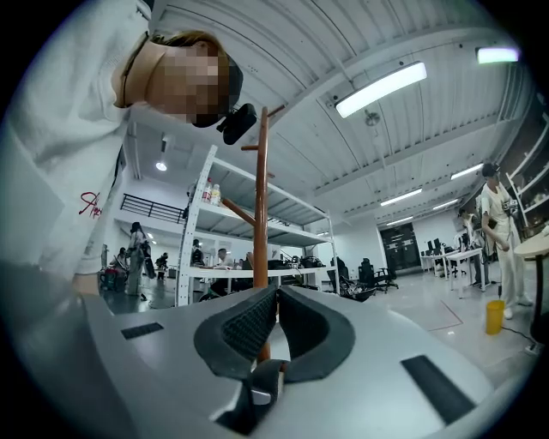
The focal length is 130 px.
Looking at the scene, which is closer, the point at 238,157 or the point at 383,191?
the point at 238,157

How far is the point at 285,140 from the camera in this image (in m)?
1.89

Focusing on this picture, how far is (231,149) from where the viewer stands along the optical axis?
197.6cm

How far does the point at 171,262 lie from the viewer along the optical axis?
496.1cm

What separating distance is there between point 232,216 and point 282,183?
2247 millimetres

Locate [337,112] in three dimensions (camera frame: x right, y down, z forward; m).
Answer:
(0.846, -1.486, 1.391)

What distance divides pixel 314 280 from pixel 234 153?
269.3 cm

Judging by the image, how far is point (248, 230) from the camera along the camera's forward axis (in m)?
1.32

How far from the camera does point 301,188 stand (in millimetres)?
3161

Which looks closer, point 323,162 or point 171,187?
point 323,162

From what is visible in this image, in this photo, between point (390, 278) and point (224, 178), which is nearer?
point (224, 178)

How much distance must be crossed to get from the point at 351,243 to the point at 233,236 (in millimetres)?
5289

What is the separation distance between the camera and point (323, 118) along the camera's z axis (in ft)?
4.95

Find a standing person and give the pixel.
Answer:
(497,224)

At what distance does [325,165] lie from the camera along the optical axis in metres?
2.41

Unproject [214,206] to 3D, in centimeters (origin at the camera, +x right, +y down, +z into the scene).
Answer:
(-42.5, -9.4, 84.2)

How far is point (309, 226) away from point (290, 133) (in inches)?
67.24

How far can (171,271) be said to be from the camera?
5.05 m
